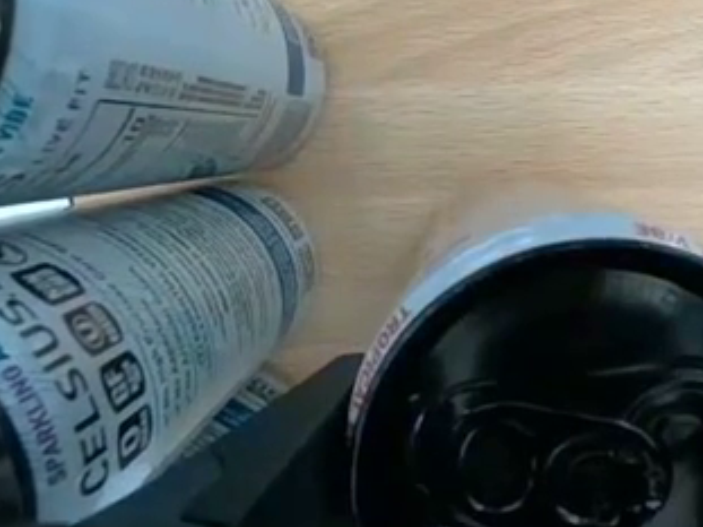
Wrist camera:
Roughly how far is pixel (570, 87) from pixel (516, 363) in the actual scene?
Pixel (570, 87) and pixel (516, 363) sit about 0.163 m from each other.
depth from camera for pixel (591, 295)
In camera coordinates, pixel (591, 295) has a depth of 0.079 m.
Of pixel (584, 292) and pixel (570, 87), which sits deeper in the scene?
Of pixel (584, 292) and pixel (570, 87), the one with the larger depth is pixel (570, 87).
distance camera pixel (191, 360)
From where the picture was taken, pixel (191, 360) is about 0.130 m away.
Give me the depth of pixel (473, 374).
From the look of it, pixel (473, 374) is 0.081 m from the camera.
Distance between pixel (473, 374) and pixel (591, 295) please
A string stretched from pixel (473, 374) to pixel (591, 295) would measure 0.016 m.
Less than 0.07 m from the camera: is that where pixel (44, 148) is? Yes or no?
no
